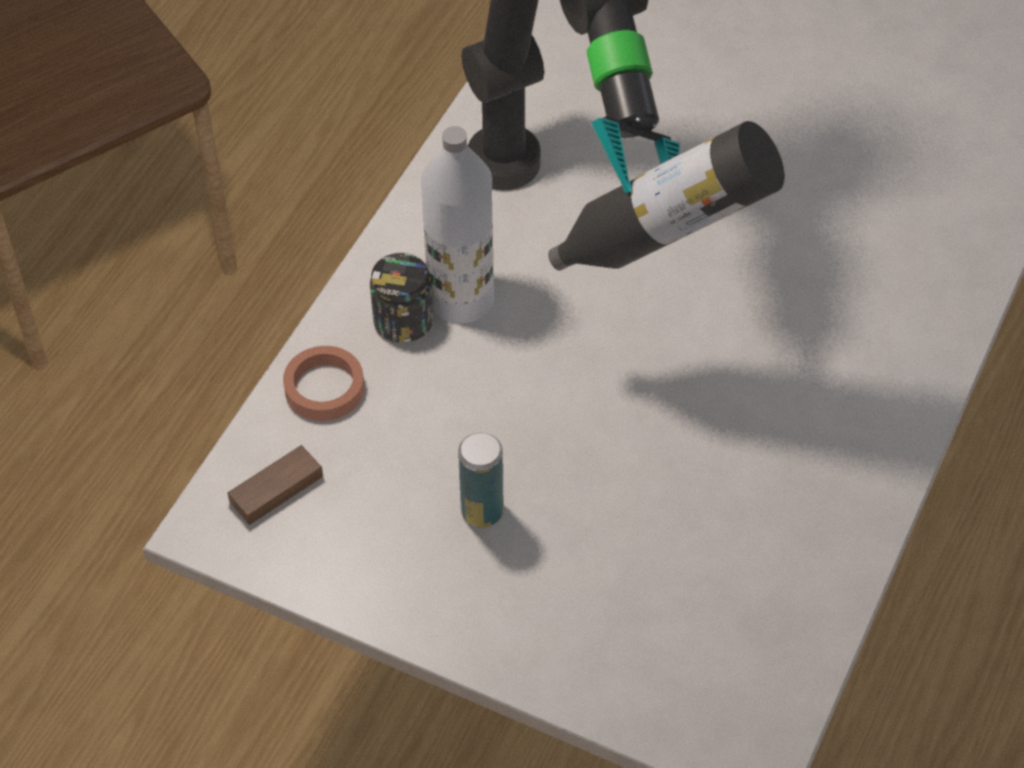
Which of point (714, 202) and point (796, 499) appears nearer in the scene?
point (714, 202)

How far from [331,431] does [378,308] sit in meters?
0.171

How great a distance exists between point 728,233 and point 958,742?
0.918 meters

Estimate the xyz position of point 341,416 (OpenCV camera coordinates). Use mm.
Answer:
(-217, 41, 2589)

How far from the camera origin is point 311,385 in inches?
103.14

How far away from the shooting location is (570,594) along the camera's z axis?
7.980ft

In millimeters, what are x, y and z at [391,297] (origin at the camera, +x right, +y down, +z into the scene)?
(-153, -110, 2585)

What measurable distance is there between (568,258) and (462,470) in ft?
0.945

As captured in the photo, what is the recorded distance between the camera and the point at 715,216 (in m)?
2.329

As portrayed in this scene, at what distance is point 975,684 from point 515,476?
1.028 metres

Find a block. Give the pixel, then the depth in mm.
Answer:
(275, 484), 2501 mm

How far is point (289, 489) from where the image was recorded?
2500 mm

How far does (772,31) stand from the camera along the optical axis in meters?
3.002

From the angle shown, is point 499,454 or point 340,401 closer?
point 499,454

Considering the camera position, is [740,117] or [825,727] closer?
[825,727]

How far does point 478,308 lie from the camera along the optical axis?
2.665 meters

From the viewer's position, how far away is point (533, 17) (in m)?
2.564

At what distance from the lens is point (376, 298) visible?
2.602 meters
